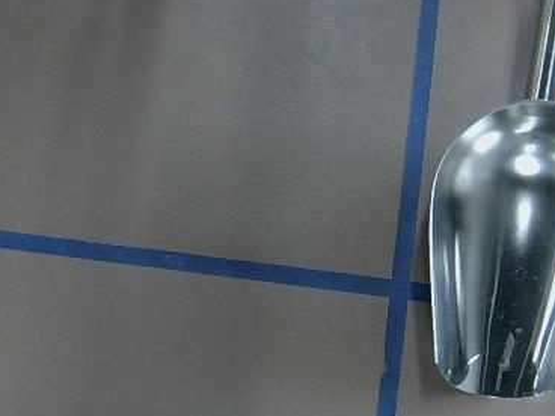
pixel x=240, y=68 distance from viewpoint (centimetres) ... 40.0
pixel x=362, y=314 range from camera (centimetres) ... 37.4
camera range to pixel x=551, y=44 (centimetres) ... 37.7
lens-to-pixel x=361, y=163 distance (centimetres) ... 39.0
distance from camera to pixel x=202, y=238 (centimetres) ... 38.0
pixel x=312, y=401 depth value (centimetres) ... 36.4
